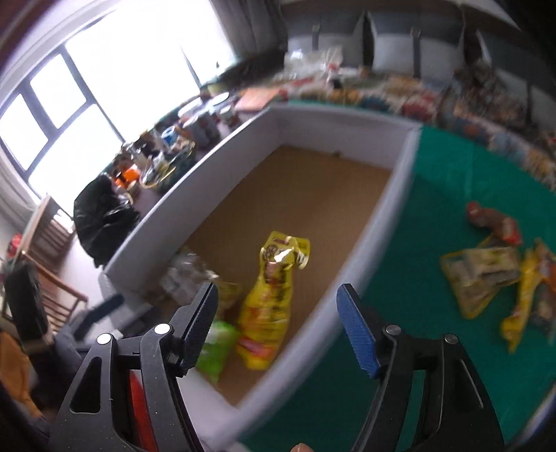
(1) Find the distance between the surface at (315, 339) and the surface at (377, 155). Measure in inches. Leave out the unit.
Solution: 12.6
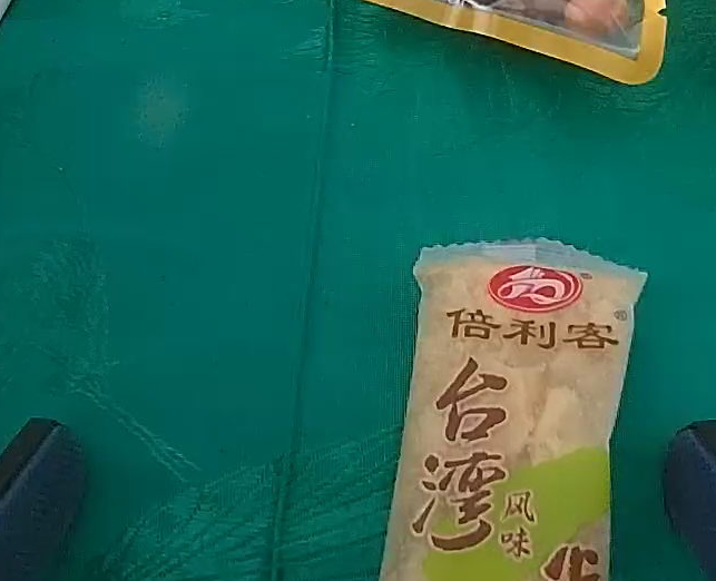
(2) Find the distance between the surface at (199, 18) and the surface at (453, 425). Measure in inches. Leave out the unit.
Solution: 5.4
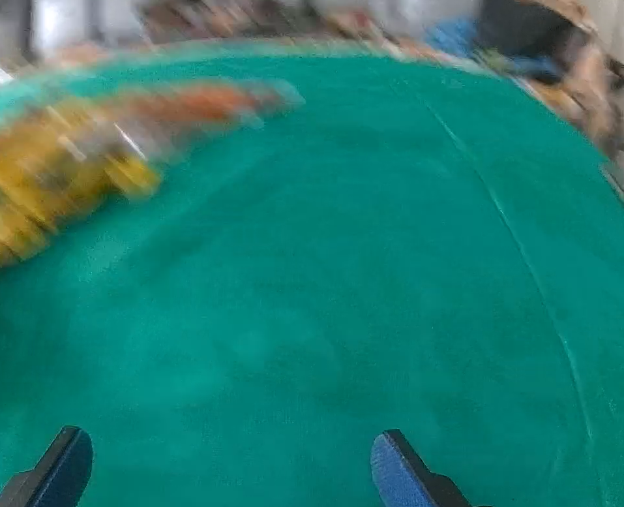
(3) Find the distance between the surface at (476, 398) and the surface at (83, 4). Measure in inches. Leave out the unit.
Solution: 58.0
